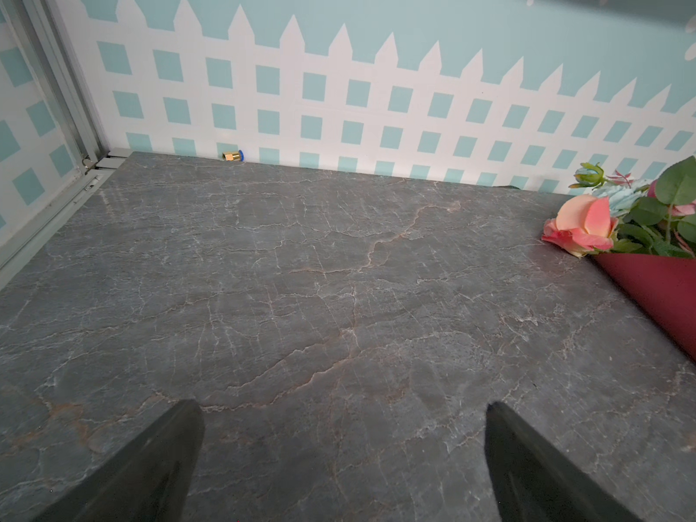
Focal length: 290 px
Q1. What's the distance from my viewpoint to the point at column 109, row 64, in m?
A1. approximately 0.344 meters

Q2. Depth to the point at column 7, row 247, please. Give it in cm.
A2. approximately 29.3 centimeters

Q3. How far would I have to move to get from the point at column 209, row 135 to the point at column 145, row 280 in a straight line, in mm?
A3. approximately 250 millimeters

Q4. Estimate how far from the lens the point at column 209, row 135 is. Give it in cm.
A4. approximately 40.8 centimeters

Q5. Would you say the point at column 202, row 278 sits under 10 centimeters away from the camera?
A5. nope

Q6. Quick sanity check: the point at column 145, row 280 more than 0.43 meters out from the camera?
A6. nope

